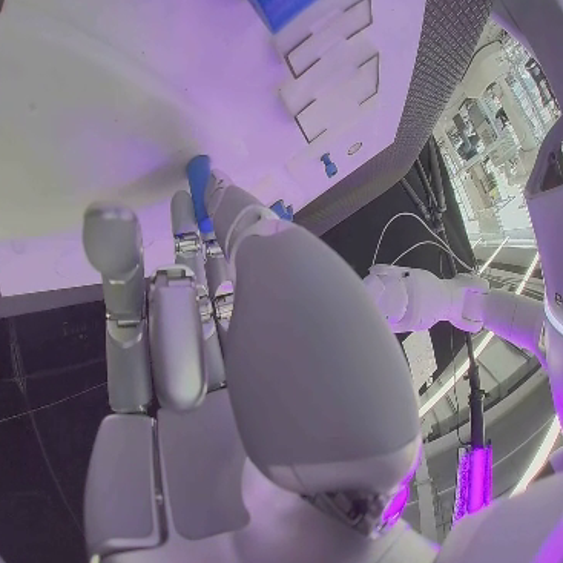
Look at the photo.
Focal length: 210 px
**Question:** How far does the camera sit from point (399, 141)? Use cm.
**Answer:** 31.3 centimeters

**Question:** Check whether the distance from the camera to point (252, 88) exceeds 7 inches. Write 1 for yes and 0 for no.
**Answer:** 0

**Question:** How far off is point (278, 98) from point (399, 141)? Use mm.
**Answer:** 311 millimeters

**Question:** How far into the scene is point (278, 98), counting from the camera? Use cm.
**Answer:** 12.0 centimeters

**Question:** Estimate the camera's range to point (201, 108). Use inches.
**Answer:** 3.8 inches

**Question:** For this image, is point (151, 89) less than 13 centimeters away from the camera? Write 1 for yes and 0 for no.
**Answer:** 1

